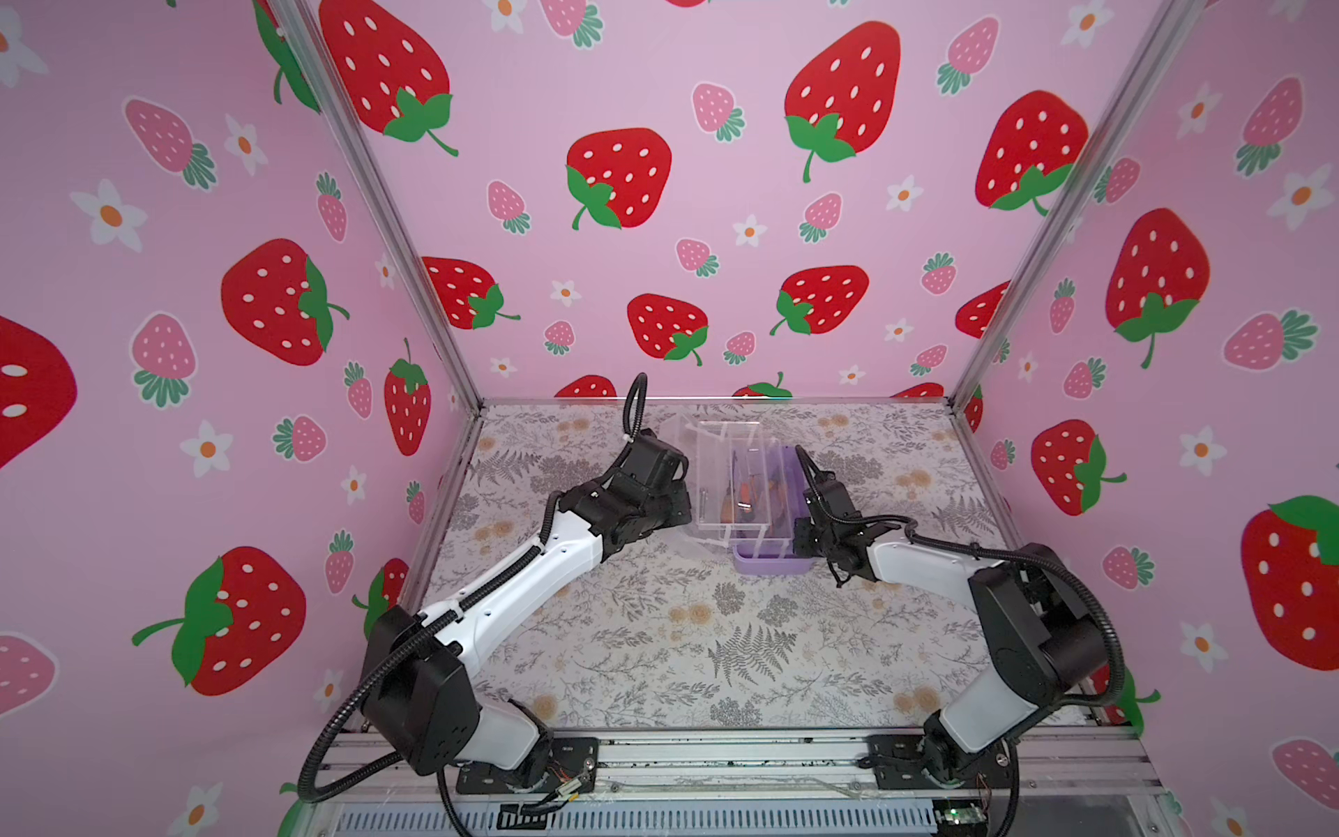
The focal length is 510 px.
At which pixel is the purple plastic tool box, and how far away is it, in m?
(766, 474), 0.912 m
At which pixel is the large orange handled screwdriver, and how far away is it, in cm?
(746, 513), 91.2 cm
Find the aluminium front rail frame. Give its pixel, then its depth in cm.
(718, 773), 75.2 cm
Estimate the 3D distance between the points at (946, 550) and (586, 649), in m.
0.598
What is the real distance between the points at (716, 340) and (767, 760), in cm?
81.5
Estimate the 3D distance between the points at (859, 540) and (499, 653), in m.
0.622
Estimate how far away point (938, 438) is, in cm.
117.7
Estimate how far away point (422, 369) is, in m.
1.049
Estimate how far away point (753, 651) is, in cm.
86.9
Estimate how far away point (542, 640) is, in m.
0.884
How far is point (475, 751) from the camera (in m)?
0.546
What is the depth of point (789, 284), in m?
1.045
